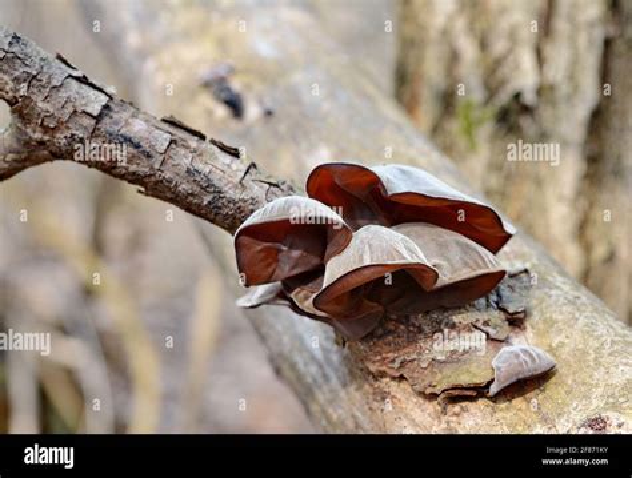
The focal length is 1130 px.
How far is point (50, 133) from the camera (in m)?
0.40
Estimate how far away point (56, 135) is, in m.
0.40
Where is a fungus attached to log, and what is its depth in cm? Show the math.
Location: (376, 248)
Opposite edges: (238, 253), (507, 240)
Apparent size = √((507 − 238)² + (253 − 240)²) = 269 px
Physical size ≈ 9.3 cm
Depth = focal length × physical size ÷ apparent size = 1130 × 9.3 ÷ 269 = 39.1 cm
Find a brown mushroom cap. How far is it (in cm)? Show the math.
Location: (406, 200)
Opposite edges: (310, 176), (512, 227)
Apparent size = √((512 − 310)² + (227 − 176)²) = 208 px
Physical size ≈ 7.3 cm
Depth = focal length × physical size ÷ apparent size = 1130 × 7.3 ÷ 208 = 39.7 cm
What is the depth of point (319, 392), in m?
0.46
